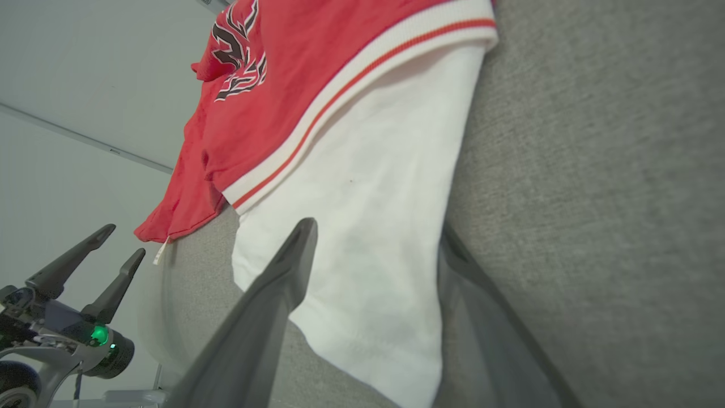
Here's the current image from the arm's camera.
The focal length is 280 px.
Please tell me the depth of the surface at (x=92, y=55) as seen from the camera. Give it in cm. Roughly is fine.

The estimated depth of the surface at (x=92, y=55) from the camera is 73 cm.

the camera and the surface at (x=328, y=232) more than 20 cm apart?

Nope.

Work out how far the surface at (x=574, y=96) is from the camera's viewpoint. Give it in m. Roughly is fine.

The depth of the surface at (x=574, y=96) is 0.07 m.

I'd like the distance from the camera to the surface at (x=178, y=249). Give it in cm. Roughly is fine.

From the lens, the surface at (x=178, y=249) is about 27 cm away.

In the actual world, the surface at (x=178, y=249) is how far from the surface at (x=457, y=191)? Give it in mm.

The direct distance between the surface at (x=178, y=249) and the surface at (x=457, y=191) works out to 287 mm.

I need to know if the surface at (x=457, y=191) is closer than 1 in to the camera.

Nope.

